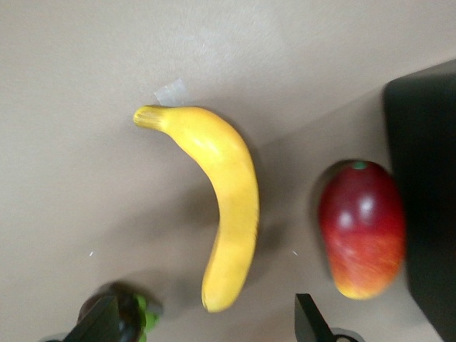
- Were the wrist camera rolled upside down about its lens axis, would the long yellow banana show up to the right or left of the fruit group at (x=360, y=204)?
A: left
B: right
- B: right
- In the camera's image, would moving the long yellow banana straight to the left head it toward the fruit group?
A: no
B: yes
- A: no
